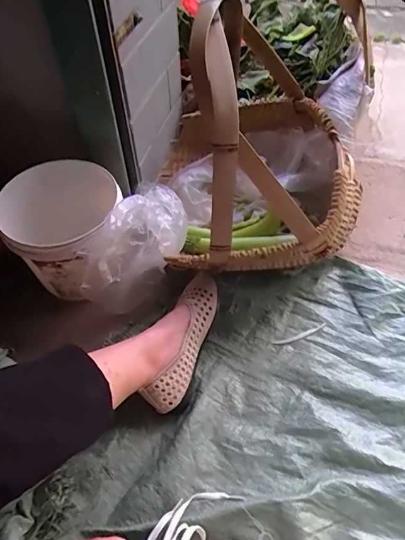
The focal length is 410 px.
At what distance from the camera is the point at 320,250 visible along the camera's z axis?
67.2 cm

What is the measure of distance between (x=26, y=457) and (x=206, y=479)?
0.286 meters

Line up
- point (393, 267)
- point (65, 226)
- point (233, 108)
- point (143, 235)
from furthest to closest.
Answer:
1. point (65, 226)
2. point (393, 267)
3. point (143, 235)
4. point (233, 108)

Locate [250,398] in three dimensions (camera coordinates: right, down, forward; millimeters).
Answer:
(77, 204, 658)

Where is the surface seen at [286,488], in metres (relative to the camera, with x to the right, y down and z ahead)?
(0.117, 0.307, 0.582)

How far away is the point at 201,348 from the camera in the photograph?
67.8cm

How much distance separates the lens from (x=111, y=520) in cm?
56.3

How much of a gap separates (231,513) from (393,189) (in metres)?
0.771

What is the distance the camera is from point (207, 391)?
2.131ft

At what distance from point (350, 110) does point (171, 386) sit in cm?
68.0

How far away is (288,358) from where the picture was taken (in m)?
0.697

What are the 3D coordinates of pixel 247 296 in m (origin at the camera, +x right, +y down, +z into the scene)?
(0.080, 0.047, 0.737)

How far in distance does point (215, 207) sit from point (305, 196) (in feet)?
1.189

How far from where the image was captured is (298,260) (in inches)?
26.88

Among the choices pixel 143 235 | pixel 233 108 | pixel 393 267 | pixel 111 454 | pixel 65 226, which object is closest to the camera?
pixel 233 108

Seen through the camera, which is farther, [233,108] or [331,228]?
[331,228]

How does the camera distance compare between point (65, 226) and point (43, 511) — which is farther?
point (65, 226)

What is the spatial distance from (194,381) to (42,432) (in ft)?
0.986

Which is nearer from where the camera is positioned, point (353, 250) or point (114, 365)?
point (114, 365)

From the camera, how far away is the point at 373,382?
0.670 meters

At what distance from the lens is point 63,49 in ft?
2.390

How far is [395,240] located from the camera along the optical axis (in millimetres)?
866

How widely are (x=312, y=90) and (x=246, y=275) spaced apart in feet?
1.633
